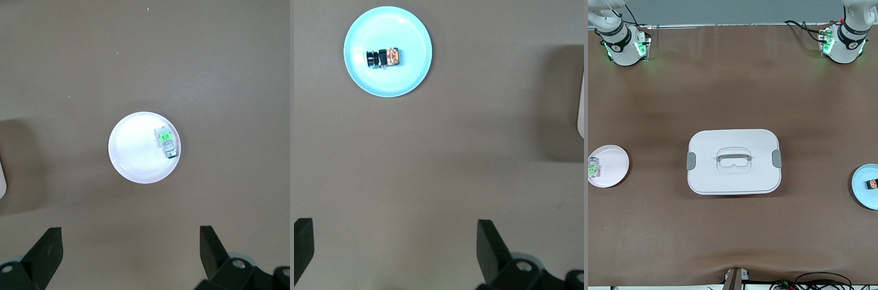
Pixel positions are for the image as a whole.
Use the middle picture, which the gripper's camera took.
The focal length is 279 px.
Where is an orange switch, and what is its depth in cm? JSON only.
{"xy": [384, 57], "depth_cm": 57.8}
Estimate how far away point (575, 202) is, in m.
0.648
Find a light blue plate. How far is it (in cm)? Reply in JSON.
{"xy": [396, 30], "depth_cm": 58.4}
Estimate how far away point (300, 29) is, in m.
0.594
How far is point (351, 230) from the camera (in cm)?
67.0
